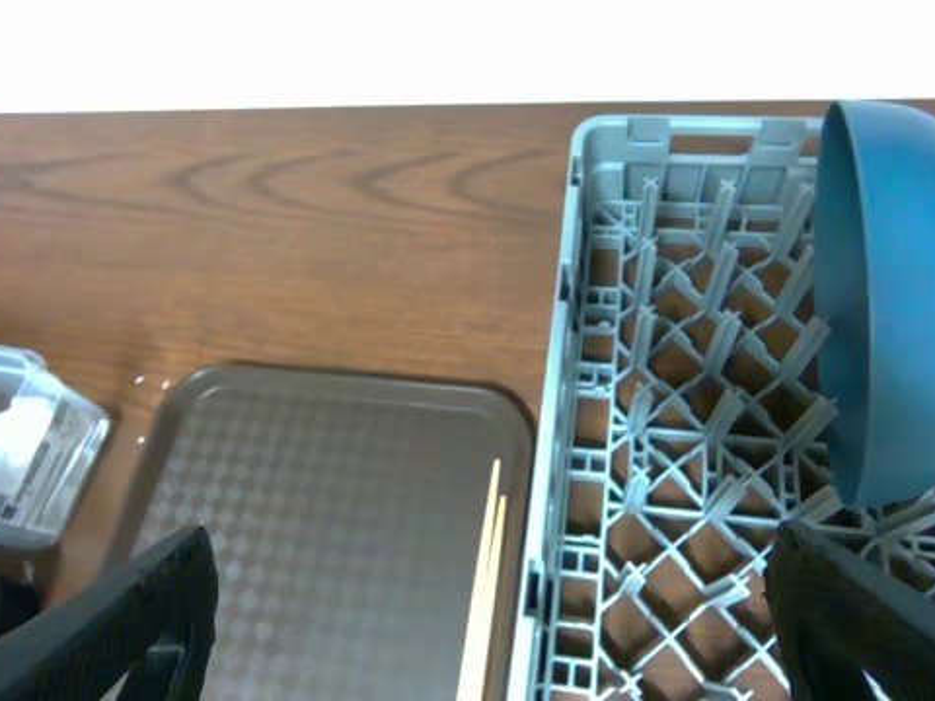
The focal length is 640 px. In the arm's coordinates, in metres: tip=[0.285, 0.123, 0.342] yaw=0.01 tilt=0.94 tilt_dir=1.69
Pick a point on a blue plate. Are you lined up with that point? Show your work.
Blue plate: at (906, 281)
Going straight down, the gripper lands at: (572, 666)
Error right in the image ≈ 0.133 m
Error up in the image ≈ 0.116 m
Image right, in the arm's axes = (cos(yaw), sin(yaw)) = (cos(0.01), sin(0.01)) = (1.000, 0.010)
Image up, in the arm's axes = (-sin(yaw), cos(yaw)) = (-0.010, 1.000)
Move = error right × image right + error up × image up = 0.133 × (1.000, 0.010) + 0.116 × (-0.010, 1.000) = (0.132, 0.117) m
New position = tip + move = (0.285, 0.123) + (0.132, 0.117) = (0.417, 0.240) m
Distance to move = √(0.132² + 0.117²) = 0.176 m
Lined up (within 0.02 m)? 0.176 ≥ 0.02, so no
